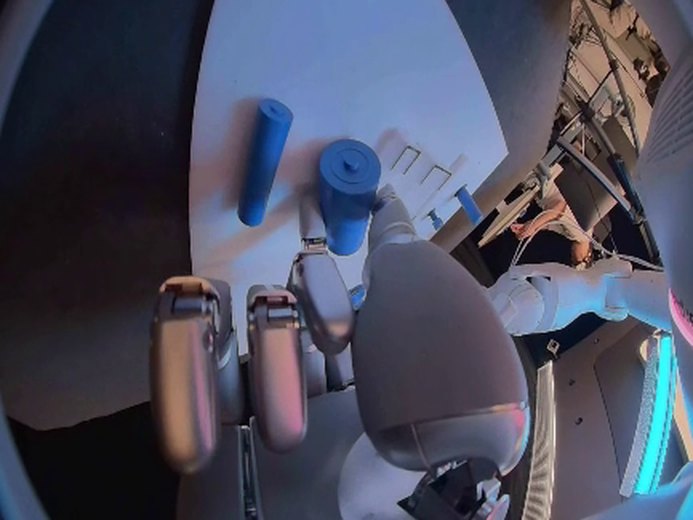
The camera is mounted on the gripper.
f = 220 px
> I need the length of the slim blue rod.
50 millimetres
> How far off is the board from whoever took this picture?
64 millimetres
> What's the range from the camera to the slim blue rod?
80 millimetres
